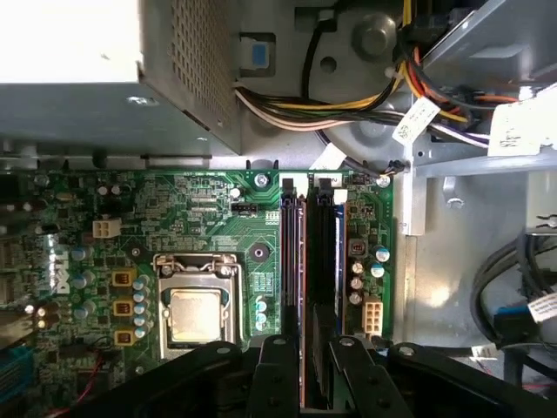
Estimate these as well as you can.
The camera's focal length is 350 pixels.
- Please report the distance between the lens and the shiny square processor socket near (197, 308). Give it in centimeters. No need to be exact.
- Depth: 21 centimeters.
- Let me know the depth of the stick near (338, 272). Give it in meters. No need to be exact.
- 0.19 meters.
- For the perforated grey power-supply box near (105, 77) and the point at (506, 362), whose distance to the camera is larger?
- The point at (506, 362) lies farther out.
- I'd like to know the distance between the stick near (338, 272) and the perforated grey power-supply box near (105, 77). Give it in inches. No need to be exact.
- Best guess: 6 inches.
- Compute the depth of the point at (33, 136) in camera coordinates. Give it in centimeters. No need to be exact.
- Depth: 13 centimeters.
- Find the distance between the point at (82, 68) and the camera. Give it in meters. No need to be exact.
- 0.06 meters.
